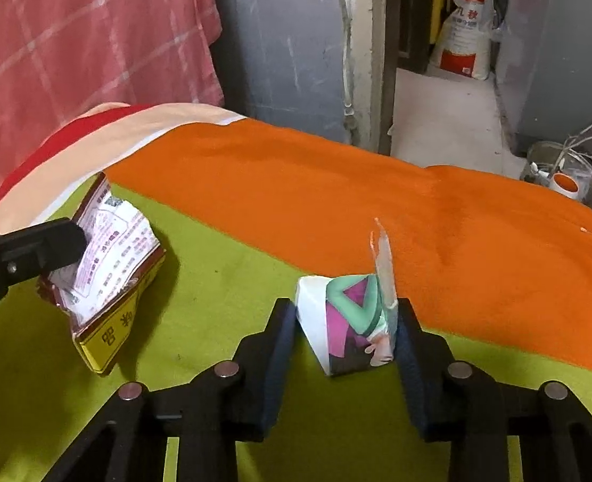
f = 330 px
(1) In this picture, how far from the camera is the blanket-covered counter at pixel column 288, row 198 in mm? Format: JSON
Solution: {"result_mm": 155}
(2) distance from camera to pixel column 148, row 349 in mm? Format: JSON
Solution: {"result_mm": 119}
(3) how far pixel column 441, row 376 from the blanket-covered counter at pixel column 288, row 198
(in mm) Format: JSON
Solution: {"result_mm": 106}
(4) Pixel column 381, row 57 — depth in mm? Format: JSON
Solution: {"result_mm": 490}
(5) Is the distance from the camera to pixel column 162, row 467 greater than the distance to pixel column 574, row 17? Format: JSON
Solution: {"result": false}
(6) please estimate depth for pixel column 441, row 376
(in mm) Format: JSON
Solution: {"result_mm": 74}
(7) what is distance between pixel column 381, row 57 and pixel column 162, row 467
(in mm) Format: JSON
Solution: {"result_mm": 594}
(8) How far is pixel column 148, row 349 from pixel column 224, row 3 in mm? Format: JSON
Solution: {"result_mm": 575}
